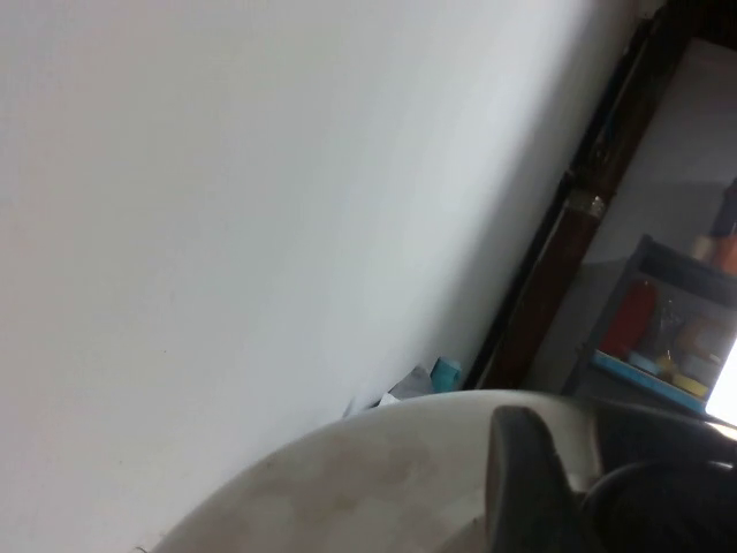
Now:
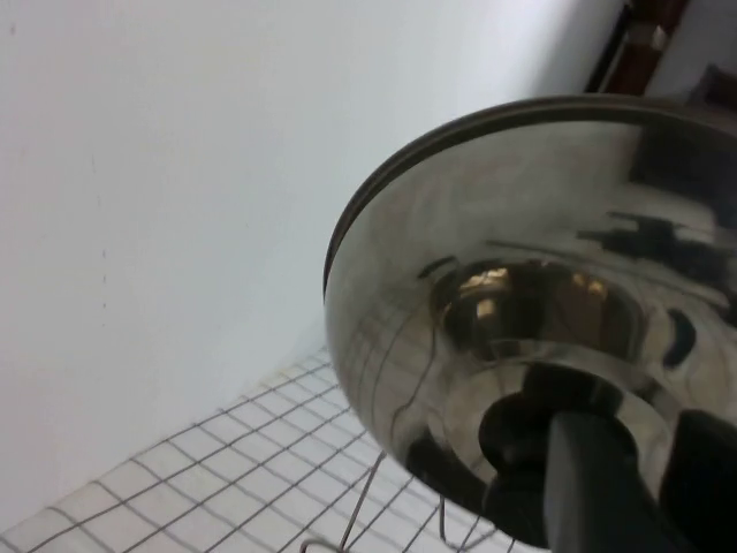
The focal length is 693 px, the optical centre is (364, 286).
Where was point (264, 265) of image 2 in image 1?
[177, 392]
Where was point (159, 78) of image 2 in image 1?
[77, 186]
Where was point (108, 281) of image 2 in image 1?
out of view
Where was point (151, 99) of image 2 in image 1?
[65, 206]
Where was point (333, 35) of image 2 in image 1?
[272, 167]
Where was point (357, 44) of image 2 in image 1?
[297, 179]
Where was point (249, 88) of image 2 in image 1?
[177, 207]
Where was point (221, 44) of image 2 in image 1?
[151, 161]
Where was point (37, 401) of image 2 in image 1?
out of view
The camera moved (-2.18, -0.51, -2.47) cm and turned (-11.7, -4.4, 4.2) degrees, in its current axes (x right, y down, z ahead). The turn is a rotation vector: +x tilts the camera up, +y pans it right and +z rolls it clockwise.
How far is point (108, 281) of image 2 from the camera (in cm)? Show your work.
Match in image 1: out of view, so can't triangulate
Depth: about 52.5 cm
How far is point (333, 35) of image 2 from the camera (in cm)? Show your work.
Match in image 1: (272, 167)
Lens distortion: small
Without the rotation = (272, 167) rotated by (11.7, 4.4, -4.2) degrees = (308, 21)
Parallax in x = 308 - 333 = -25 px
Pixels from centre = 308 - 364 = -56 px
Depth = (focal length * move right - pixels from centre * move ahead) / parallax = (693 * (-2.18) - (-56) * (-2.47)) / (-25) = (-1510.74 - 138.32) / (-25) = -1649.06 / (-25) = 66.0 cm
